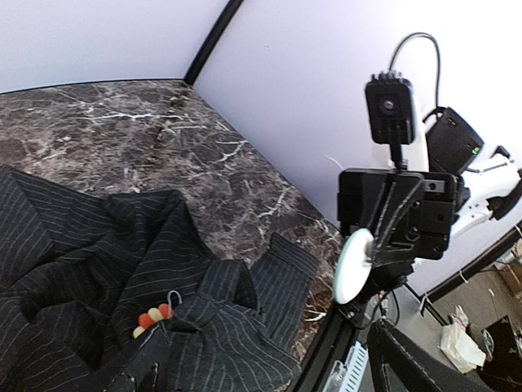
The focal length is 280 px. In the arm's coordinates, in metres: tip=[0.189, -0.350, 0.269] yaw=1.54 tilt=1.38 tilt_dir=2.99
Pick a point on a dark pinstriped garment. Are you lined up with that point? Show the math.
Dark pinstriped garment: pixel (87, 261)
Going straight down, the gripper lands: below the image
Error right in the image ~ -0.101 m
Error up in the image ~ 0.132 m
Image right, in the arm's axes = (cos(yaw), sin(yaw)) = (cos(1.54), sin(1.54)) = (0.031, 1.000)
Image up, in the arm's axes = (-sin(yaw), cos(yaw)) = (-1.000, 0.031)
Move = error right * image right + error up * image up = -0.101 * (0.031, 1.000) + 0.132 * (-1.000, 0.031) = (-0.135, -0.097) m
Target = tip + move = (0.189, -0.350) + (-0.135, -0.097) = (0.054, -0.447) m
Length of the move = sqrt((-0.135)**2 + (-0.097)**2) = 0.166 m
Lined up (within 0.02 m)? 0.166 >= 0.02, so no
